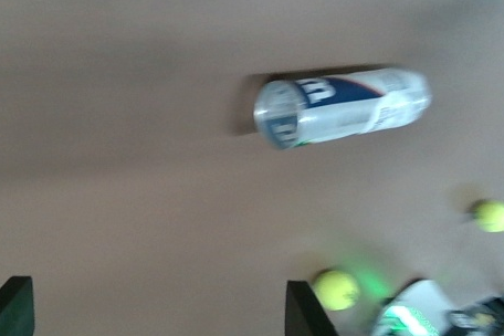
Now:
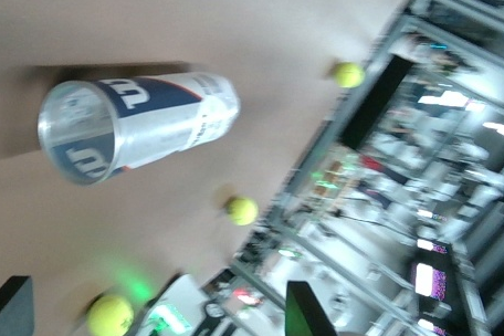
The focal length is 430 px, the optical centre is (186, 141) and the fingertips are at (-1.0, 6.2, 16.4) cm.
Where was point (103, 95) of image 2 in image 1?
[297, 91]
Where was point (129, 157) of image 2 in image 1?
[311, 135]
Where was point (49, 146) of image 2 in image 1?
[262, 126]
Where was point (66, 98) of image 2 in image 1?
[276, 90]
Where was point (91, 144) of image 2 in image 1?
[290, 121]
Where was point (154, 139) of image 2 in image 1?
[333, 123]
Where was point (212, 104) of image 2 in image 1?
[394, 98]
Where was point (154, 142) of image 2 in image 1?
[333, 125]
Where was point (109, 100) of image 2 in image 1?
[301, 95]
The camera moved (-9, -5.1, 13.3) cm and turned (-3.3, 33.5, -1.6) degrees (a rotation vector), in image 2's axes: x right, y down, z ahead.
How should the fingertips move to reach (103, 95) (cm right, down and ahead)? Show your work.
Same point in image 1: (297, 91)
Lens distortion: small
Without the rotation = (297, 91) rotated by (3.3, -33.5, 1.6) degrees = (39, 63)
Parallax in x = 39 - 103 = -64 px
Pixels from centre = 39 - 186 = -147 px
Depth = (focal length * move right - pixels from centre * move ahead) / parallax = (430 * (-9) - (-147) * 13.3) / (-64) = (-3870 - (-1955.1)) / (-64) = -1914.9 / (-64) = 29.9 cm
Right of the camera = (x - centre x) * depth / focal length = (103 - 186) * 29.9 / 430 = -5.8 cm
Down from the camera = (y - centre y) * depth / focal length = (95 - 141) * 29.9 / 430 = -3.2 cm
From the fingertips = (right, down, depth) - fingertips = (-5.8, -3.2, 29.9) - (-1.0, 6.2, 16.4) = (-4.8, -9.4, 13.5) cm
Is that point where the fingertips would close? no
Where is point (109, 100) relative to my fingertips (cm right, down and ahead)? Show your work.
Same point in image 1: (301, 95)
Lens distortion: small
Without the rotation = (301, 95) rotated by (3.3, -33.5, 1.6) degrees = (43, 68)
Parallax in x = 43 - 109 = -66 px
Pixels from centre = 43 - 186 = -143 px
Depth = (focal length * move right - pixels from centre * move ahead) / parallax = (430 * (-9) - (-143) * 13.3) / (-66) = (-3870 - (-1901.9)) / (-66) = -1968.1 / (-66) = 29.8 cm
Right of the camera = (x - centre x) * depth / focal length = (109 - 186) * 29.8 / 430 = -5.3 cm
Down from the camera = (y - centre y) * depth / focal length = (100 - 141) * 29.8 / 430 = -2.8 cm
From the fingertips = (right, down, depth) - fingertips = (-5.3, -2.8, 29.8) - (-1.0, 6.2, 16.4) = (-4.3, -9.0, 13.4) cm
Is that point where the fingertips would close? no
